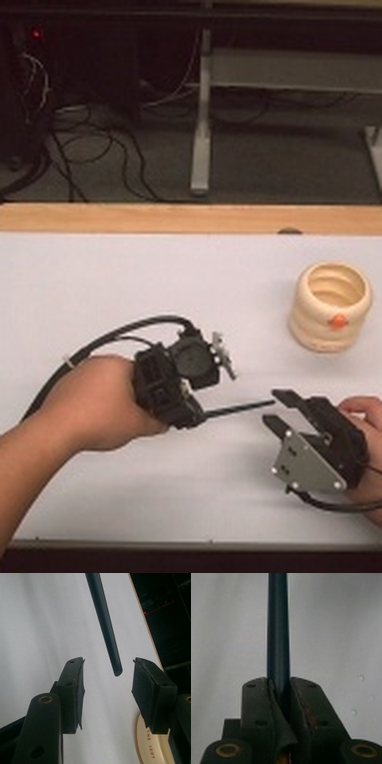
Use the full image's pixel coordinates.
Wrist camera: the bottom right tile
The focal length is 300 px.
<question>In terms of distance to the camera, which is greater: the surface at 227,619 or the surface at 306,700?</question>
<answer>My answer is the surface at 227,619.</answer>
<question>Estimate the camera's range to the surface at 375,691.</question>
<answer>Somewhere near 201 mm.</answer>
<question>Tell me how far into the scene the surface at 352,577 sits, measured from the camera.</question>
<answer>Close to 204 mm.</answer>
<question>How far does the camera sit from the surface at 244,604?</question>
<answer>194 mm.</answer>
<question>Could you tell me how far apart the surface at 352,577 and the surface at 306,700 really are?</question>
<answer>About 133 mm, straight-line.</answer>
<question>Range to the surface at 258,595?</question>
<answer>Roughly 196 mm from the viewpoint.</answer>
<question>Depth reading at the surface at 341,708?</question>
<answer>Close to 197 mm.</answer>
